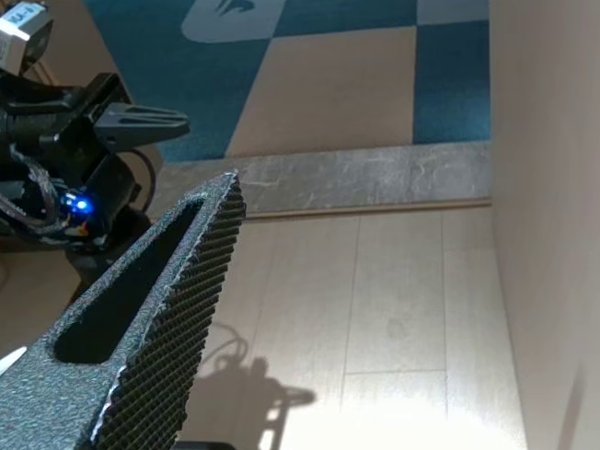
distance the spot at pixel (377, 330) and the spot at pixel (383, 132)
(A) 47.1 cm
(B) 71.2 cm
B
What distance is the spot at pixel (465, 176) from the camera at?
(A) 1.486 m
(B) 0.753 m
A
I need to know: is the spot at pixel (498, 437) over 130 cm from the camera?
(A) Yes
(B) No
B
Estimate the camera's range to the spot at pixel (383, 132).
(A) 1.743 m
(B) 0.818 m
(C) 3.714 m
A
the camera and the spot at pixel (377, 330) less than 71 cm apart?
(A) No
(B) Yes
A
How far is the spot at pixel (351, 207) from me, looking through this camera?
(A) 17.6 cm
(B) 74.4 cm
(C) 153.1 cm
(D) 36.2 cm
C
